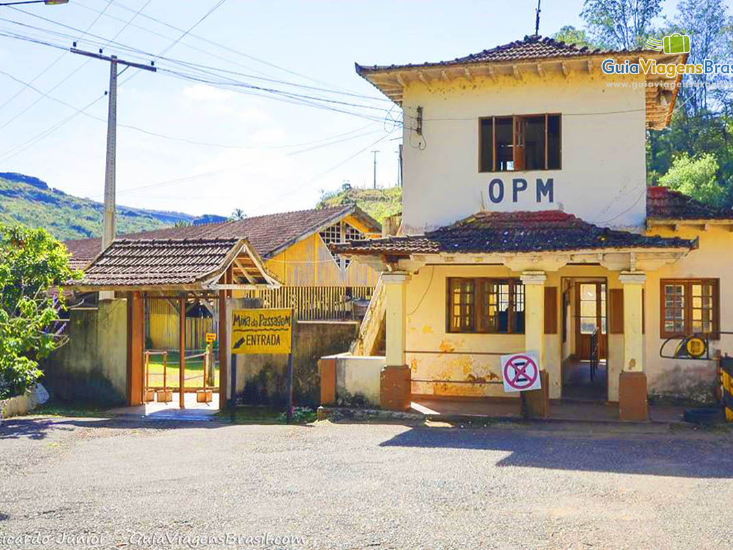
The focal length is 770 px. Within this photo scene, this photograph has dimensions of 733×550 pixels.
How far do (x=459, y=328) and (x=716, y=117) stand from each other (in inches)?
1964

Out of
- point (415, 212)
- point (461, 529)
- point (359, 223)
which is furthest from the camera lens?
point (359, 223)

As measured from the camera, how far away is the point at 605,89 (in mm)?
14066

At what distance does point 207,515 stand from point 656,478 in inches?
198

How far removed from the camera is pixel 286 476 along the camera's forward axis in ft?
29.6

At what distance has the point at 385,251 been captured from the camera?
1314 centimetres

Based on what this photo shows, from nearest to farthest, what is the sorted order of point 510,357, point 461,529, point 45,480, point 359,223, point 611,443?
1. point 461,529
2. point 45,480
3. point 611,443
4. point 510,357
5. point 359,223

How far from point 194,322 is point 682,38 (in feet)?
61.6

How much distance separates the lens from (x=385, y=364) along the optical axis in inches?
534

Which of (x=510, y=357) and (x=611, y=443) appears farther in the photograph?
(x=510, y=357)

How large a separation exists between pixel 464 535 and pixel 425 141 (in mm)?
9627

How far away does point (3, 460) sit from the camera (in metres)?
10.3

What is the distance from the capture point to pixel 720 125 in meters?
55.7

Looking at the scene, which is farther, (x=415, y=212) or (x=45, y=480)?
(x=415, y=212)

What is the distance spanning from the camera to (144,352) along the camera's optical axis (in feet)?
50.7

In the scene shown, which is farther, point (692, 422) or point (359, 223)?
point (359, 223)

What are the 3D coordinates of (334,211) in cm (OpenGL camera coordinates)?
(-115, 226, -2743)

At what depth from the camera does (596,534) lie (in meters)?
6.72

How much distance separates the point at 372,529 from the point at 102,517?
8.43 ft

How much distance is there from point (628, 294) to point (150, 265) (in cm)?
904

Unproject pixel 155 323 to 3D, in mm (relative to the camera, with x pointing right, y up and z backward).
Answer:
(-7597, -1745, -27841)

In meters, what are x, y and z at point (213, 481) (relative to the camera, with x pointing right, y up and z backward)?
(-1.74, -2.35, -8.77)

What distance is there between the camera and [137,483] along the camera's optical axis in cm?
874
